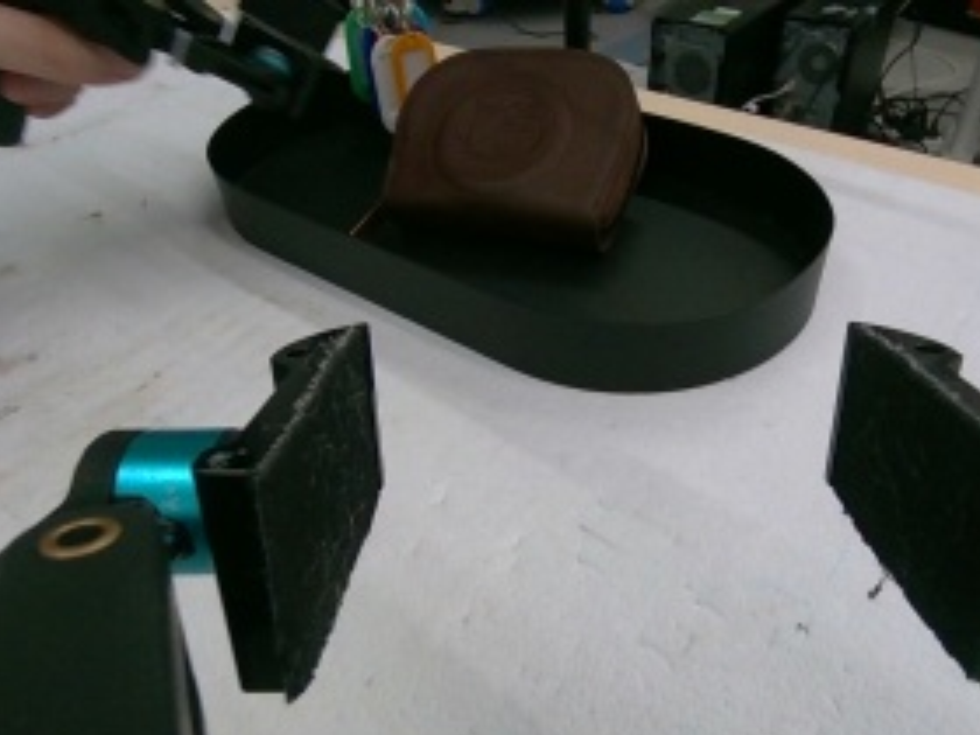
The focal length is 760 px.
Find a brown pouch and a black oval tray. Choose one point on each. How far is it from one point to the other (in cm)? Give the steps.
Brown pouch: pixel (516, 148), depth ≈ 31.4 cm
Black oval tray: pixel (701, 281), depth ≈ 30.7 cm
Offset across the image ≈ 9.4 cm
Depth offset = 31.4 − 30.7 = 0.7 cm
Distance = √(offset across the image² + depth offset²) = √(9.4² + 0.7²) = 9.4 cm
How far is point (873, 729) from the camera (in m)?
0.173
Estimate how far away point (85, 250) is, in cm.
34.5
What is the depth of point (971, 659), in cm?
8.1
